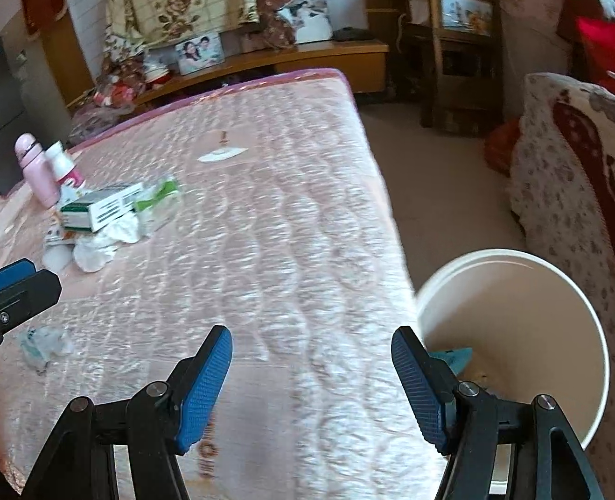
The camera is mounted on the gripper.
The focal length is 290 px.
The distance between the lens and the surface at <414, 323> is 17.2 cm.
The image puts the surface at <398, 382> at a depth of 14.3 cm.
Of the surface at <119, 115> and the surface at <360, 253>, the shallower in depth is the surface at <360, 253>.
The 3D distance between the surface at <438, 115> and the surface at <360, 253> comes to 121.7 cm.
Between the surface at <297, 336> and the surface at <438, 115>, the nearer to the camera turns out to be the surface at <297, 336>.
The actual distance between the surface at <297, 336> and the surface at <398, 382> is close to 6.7 cm.
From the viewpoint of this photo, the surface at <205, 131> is 43.4 cm away.
